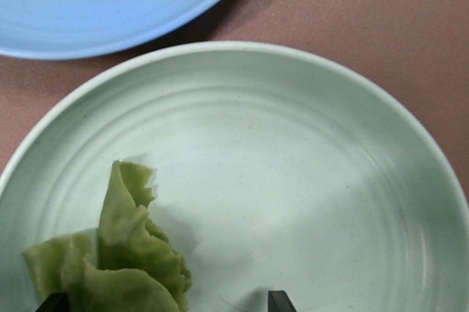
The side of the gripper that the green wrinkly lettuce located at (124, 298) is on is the left.
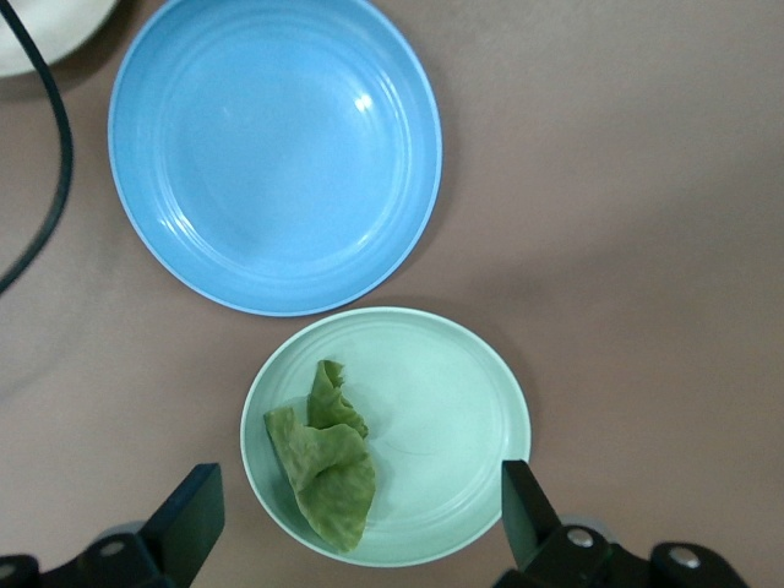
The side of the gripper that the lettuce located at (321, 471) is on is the left.
